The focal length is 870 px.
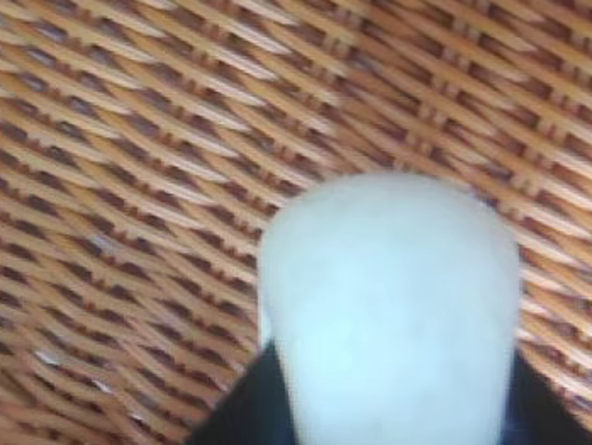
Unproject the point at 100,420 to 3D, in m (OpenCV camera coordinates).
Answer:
(-0.038, 0.038, 0.181)

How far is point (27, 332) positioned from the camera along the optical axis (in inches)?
7.11

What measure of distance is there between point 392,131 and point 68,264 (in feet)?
0.23

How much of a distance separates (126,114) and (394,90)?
0.166ft

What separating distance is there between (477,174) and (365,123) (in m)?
0.02

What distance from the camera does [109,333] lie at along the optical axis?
176mm

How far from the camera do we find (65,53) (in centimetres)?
16.5

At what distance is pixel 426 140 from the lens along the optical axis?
0.498ft

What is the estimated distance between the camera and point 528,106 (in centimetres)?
14.5

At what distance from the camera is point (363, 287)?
87 mm

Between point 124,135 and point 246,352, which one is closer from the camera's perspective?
point 246,352

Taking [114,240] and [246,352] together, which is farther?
[114,240]

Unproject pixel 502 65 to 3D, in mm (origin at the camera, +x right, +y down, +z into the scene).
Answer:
(35, -27, 145)

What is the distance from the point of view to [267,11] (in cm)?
15.4

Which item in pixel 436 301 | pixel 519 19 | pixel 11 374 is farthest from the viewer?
pixel 11 374

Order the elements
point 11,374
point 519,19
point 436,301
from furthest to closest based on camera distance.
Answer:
1. point 11,374
2. point 519,19
3. point 436,301

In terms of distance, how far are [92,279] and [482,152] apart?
0.08 m

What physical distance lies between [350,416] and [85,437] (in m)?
0.11

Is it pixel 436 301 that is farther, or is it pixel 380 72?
pixel 380 72

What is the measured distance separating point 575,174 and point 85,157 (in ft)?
0.30

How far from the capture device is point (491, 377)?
88 mm

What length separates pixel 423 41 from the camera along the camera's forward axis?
0.15 m

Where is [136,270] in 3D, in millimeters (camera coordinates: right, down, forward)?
(-30, 9, 172)
